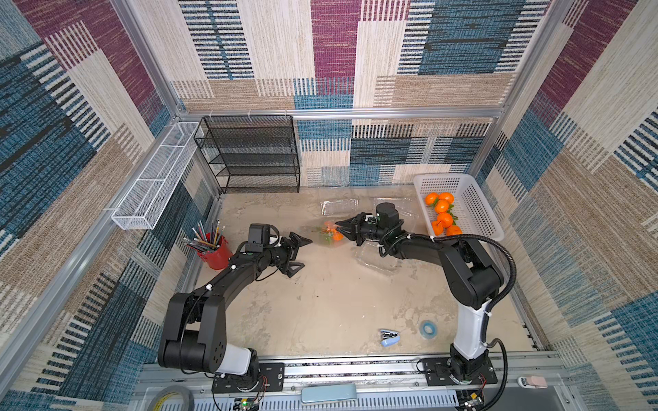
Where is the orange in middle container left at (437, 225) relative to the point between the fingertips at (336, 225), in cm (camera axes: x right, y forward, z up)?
40.3, 10.9, -0.4
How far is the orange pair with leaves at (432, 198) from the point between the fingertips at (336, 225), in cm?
46.8
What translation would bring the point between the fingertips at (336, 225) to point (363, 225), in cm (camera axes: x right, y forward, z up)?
9.0, -6.6, 0.3
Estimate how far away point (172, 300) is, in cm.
45.8
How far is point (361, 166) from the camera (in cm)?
119.1
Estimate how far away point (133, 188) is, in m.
0.705
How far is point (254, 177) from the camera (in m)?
1.218
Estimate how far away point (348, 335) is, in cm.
82.6
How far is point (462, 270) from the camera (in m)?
0.533
